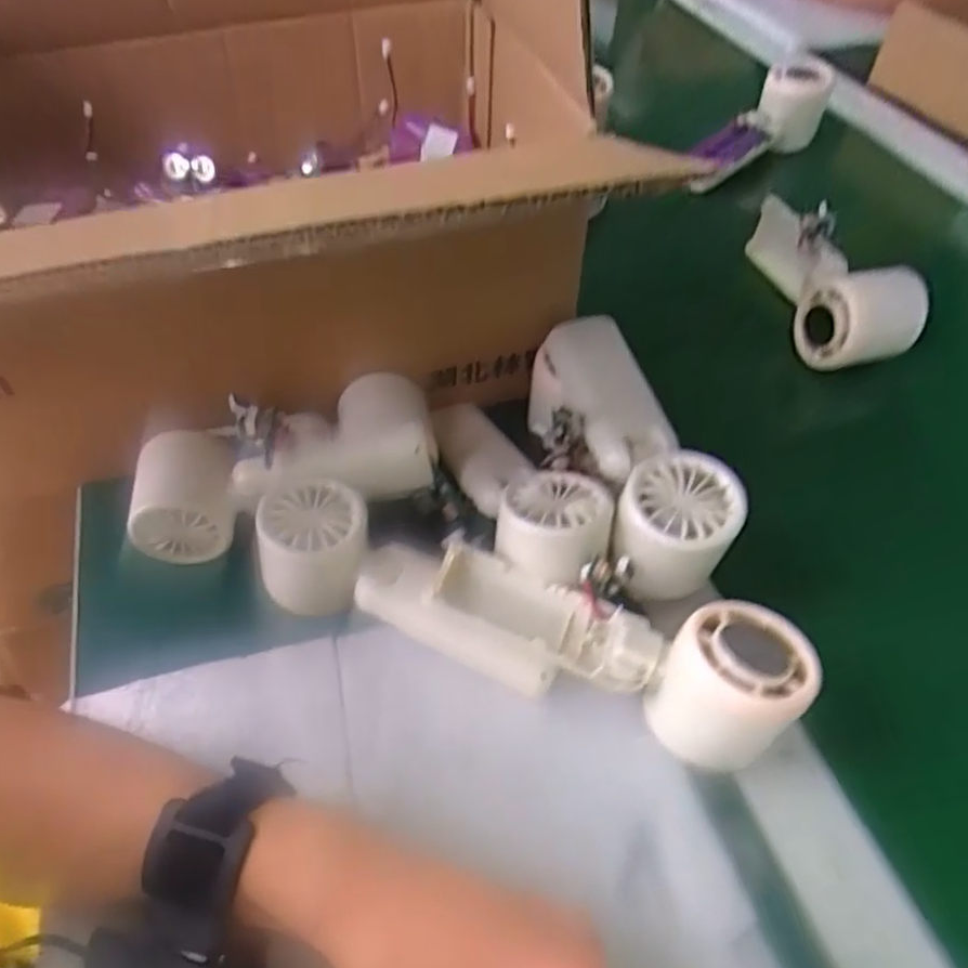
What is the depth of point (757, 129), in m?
0.635
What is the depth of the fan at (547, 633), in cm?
33.4
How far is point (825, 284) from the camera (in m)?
0.481
